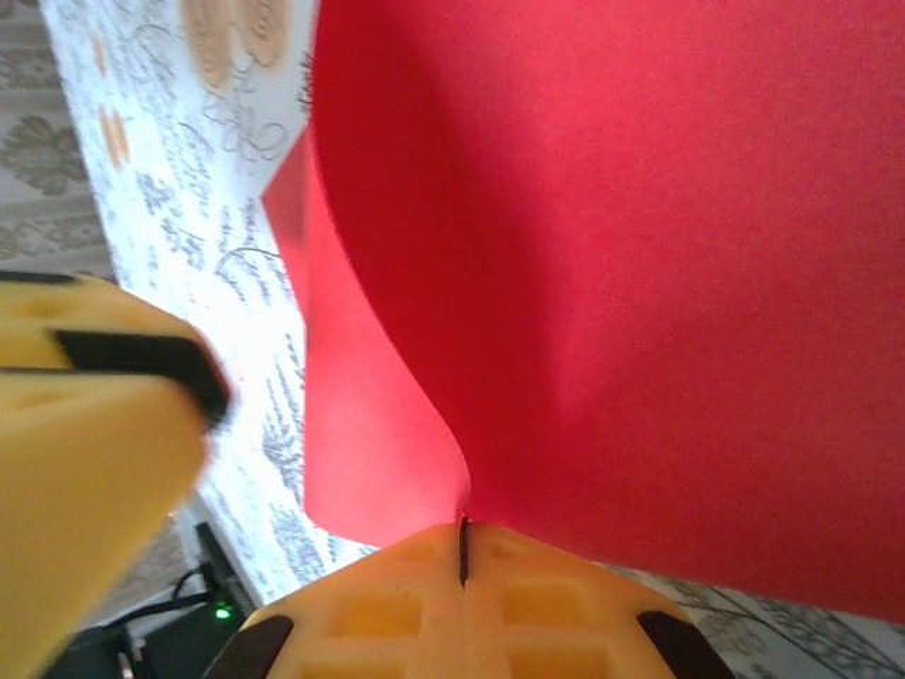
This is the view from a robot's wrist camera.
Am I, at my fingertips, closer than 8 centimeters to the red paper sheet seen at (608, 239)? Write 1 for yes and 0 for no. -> 1
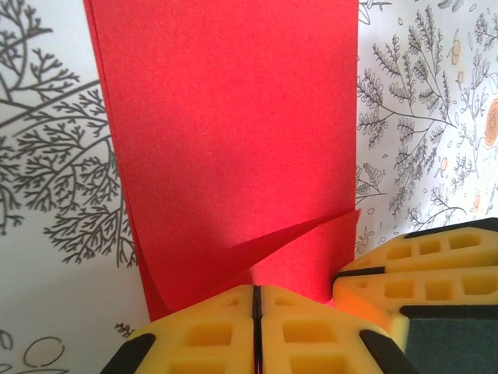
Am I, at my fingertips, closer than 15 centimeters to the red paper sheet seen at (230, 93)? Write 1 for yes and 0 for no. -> 1
